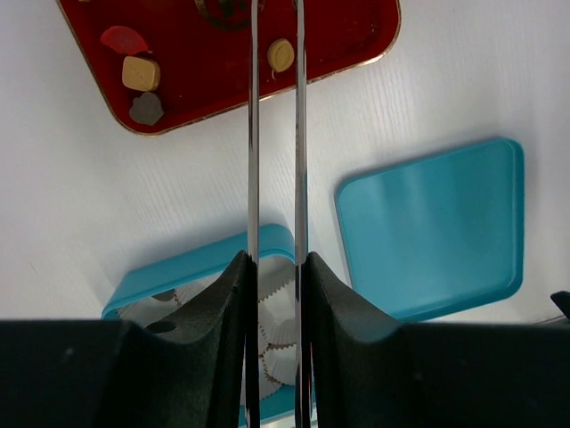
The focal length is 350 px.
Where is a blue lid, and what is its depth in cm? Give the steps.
Position in the image: (432, 226)
Opposite edges: (347, 260), (523, 212)
Span in the image = sqrt((523 - 347)^2 + (260 - 212)^2) = 182 px
True span ≈ 18.9 cm
Depth = focal length * true span / span in the image = 350 * 18.9 / 182 = 36.3 cm
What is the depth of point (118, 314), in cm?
33.3
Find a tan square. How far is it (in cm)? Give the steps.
Position in the image: (141, 73)
Opposite edges: (123, 71), (159, 78)
Span in the image = sqrt((159 - 123)^2 + (78 - 71)^2) = 37 px
True span ≈ 2.7 cm
Depth = focal length * true span / span in the image = 350 * 2.7 / 37 = 25.5 cm
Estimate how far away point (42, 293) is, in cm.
34.9
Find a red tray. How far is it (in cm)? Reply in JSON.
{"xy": [202, 58], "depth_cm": 28.2}
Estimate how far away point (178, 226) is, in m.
0.335
